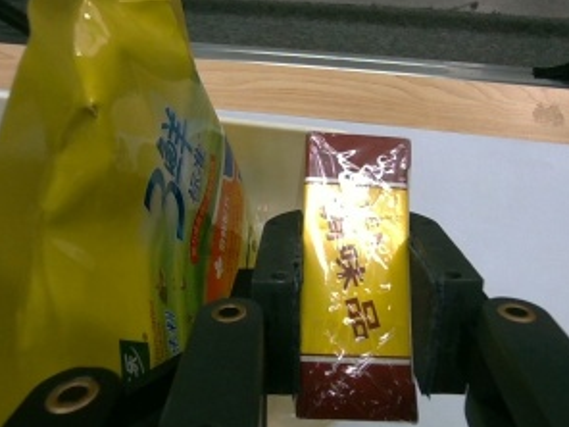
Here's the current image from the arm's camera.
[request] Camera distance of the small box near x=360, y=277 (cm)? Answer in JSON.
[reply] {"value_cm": 9.1}
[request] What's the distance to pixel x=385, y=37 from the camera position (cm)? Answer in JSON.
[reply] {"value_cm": 119.2}
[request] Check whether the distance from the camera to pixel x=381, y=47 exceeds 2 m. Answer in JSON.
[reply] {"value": false}
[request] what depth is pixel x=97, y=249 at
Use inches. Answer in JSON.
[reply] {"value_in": 3.6}
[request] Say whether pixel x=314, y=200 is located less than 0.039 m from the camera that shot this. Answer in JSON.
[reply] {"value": false}
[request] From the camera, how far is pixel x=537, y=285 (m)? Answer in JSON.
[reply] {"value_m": 0.250}
